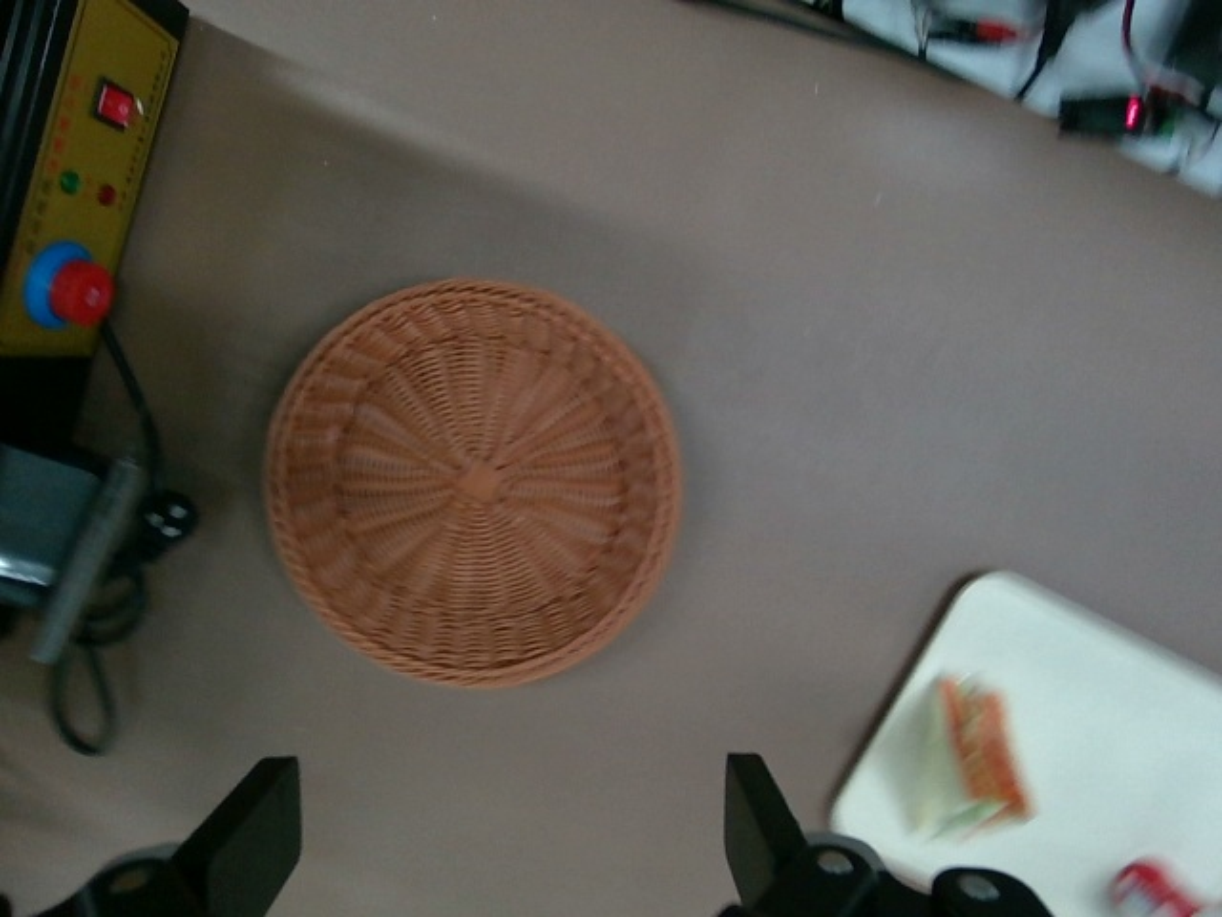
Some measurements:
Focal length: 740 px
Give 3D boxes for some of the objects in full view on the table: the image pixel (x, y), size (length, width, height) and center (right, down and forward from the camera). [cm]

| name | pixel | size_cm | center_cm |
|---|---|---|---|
| round wicker basket | [468, 482] | [28.5, 28.4, 5.4] | [-9.8, 2.0, 55.2] |

